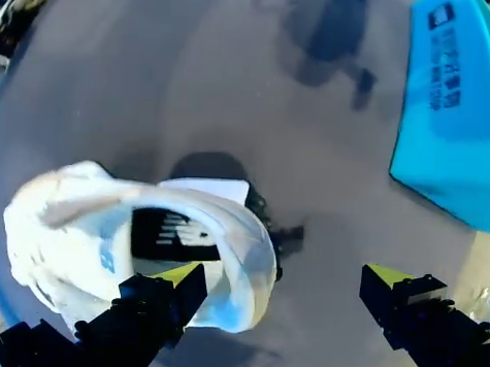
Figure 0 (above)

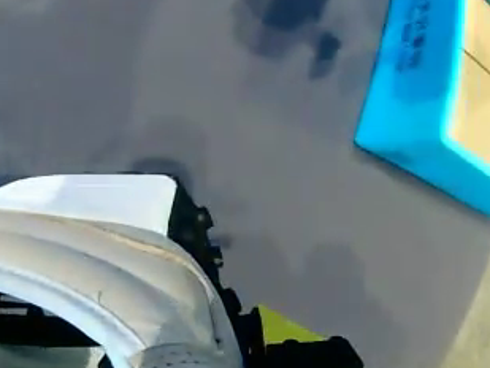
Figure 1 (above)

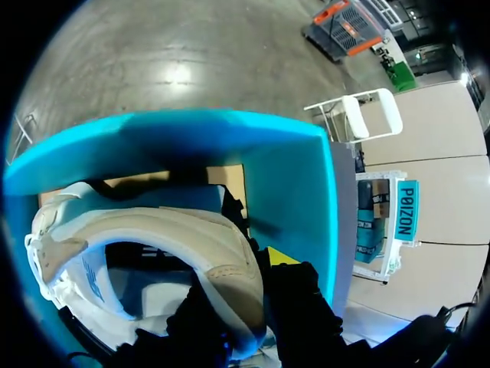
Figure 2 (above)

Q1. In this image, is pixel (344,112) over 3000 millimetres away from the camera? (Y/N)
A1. N.

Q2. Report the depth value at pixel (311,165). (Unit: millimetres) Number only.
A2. 107

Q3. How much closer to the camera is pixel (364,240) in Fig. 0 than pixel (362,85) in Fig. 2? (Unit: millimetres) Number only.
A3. 2088

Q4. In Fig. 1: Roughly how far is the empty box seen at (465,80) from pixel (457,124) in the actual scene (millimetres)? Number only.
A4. 73

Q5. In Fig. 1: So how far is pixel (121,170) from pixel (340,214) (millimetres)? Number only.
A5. 243

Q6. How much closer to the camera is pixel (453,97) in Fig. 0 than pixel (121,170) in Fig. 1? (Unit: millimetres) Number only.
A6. 187

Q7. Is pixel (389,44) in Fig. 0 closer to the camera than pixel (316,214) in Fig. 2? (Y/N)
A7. N.

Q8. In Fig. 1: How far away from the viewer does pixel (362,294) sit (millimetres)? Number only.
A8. 386

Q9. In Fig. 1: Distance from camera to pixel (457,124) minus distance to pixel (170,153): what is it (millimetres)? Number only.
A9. 71

